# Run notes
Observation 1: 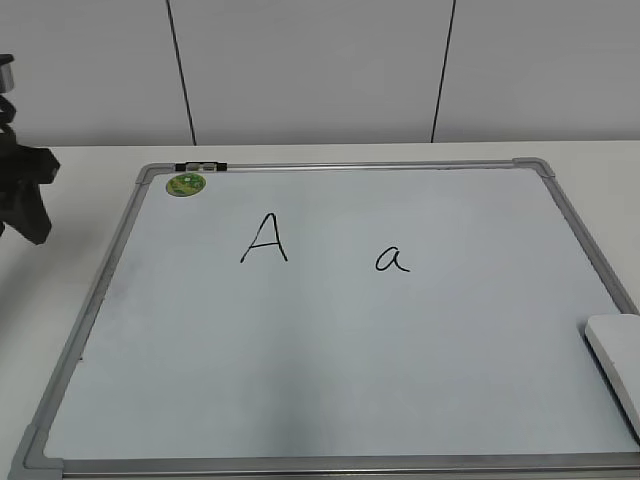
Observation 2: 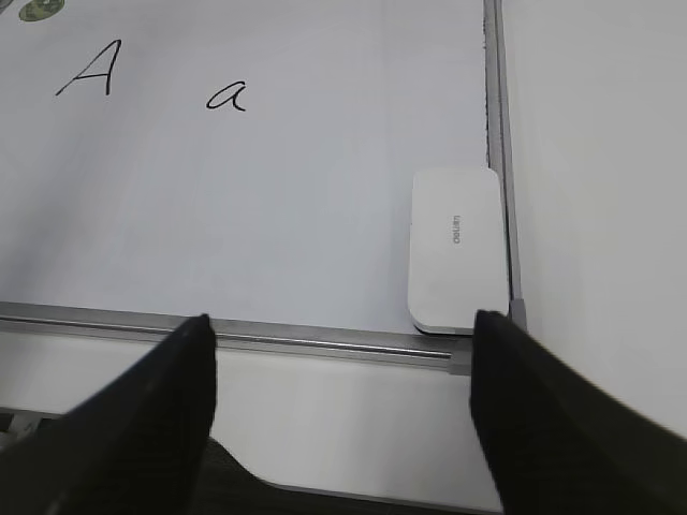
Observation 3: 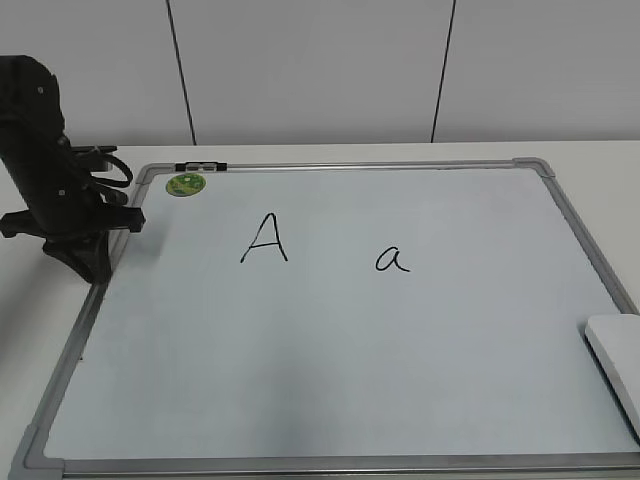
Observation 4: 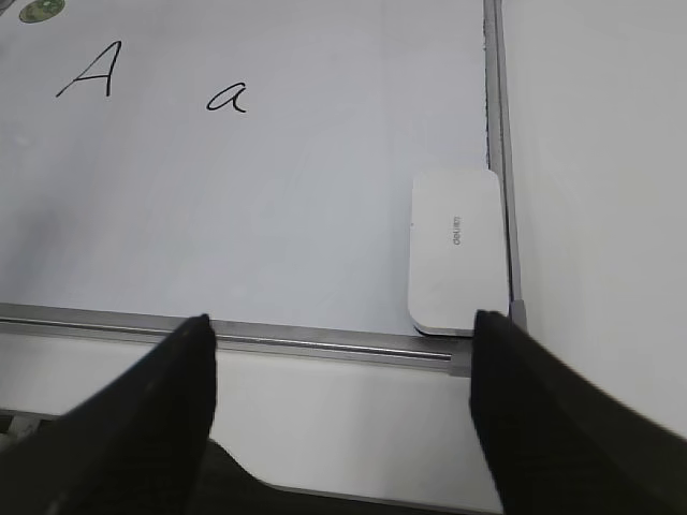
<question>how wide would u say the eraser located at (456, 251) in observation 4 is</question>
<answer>63 mm</answer>
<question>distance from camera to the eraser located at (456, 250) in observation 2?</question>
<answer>347 mm</answer>
